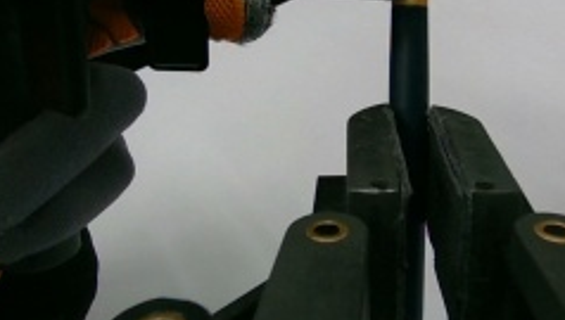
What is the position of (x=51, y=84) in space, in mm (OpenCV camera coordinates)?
(-42, -14, 102)

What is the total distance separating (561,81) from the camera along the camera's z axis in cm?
31.3

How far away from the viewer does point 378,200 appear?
7.0cm

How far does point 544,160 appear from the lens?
27.0 cm

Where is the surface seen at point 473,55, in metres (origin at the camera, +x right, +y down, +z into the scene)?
(0.143, -0.078, 0.365)

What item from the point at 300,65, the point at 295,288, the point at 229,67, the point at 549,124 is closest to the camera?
the point at 295,288

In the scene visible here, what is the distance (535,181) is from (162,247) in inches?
8.38

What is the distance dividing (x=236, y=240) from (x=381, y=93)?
148 mm

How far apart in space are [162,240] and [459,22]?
0.281m

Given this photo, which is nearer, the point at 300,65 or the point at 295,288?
the point at 295,288

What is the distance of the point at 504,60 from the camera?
0.348 meters

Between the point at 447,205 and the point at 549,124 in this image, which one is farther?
the point at 549,124

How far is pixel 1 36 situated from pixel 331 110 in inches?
10.57

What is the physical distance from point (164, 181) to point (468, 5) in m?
0.287

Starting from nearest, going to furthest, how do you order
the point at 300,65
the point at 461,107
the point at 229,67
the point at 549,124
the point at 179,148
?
the point at 549,124
the point at 461,107
the point at 179,148
the point at 300,65
the point at 229,67

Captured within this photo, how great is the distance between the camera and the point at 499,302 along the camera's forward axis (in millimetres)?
75

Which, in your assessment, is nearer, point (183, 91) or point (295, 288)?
point (295, 288)

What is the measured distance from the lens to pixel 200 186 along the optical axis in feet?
1.146

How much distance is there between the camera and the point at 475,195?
6.9 centimetres

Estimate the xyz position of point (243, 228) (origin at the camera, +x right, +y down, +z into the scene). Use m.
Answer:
(-0.021, 0.039, 0.307)

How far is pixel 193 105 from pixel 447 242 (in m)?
0.367

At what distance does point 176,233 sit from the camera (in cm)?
32.2

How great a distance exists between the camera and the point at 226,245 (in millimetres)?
302
